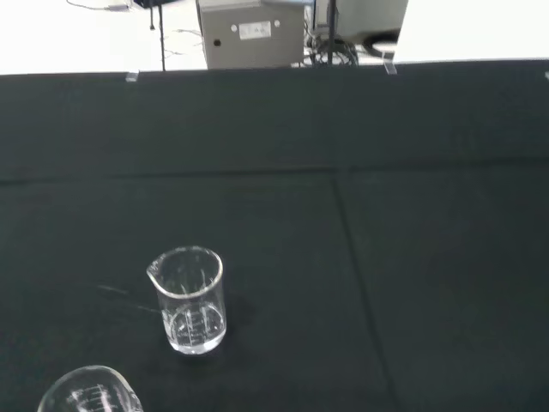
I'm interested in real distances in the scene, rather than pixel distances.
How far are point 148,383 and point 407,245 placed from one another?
349 millimetres

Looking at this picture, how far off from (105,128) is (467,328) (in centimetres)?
63.3

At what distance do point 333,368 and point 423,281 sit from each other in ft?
0.539

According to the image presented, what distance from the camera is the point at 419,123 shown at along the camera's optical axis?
88.2 cm

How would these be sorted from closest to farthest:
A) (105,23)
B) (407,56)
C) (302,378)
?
(302,378) < (407,56) < (105,23)

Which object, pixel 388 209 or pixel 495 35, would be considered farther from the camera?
pixel 495 35

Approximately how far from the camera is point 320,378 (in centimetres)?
52.7

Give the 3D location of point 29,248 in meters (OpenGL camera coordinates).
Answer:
(-0.311, -0.052, -0.665)

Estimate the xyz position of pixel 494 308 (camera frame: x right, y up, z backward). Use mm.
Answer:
(244, -114, -592)

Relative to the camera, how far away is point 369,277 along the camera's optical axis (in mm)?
626

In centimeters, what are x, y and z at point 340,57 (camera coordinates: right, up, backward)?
(32.7, 77.4, -272.7)

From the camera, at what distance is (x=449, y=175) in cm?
77.4

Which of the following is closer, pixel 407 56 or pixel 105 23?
pixel 407 56

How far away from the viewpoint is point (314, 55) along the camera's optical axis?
2662 mm

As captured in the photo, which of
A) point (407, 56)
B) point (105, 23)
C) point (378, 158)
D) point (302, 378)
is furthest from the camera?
point (105, 23)

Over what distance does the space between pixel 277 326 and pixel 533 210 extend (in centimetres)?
39.5

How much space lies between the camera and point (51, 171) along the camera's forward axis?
0.786 metres

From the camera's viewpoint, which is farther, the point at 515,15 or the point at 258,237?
the point at 515,15

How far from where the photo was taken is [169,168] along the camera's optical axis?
0.790 m

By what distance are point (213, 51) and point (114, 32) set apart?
37.65 inches

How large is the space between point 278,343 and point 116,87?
2.069 ft

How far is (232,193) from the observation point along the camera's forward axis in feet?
2.444

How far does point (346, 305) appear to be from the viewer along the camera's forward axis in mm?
595
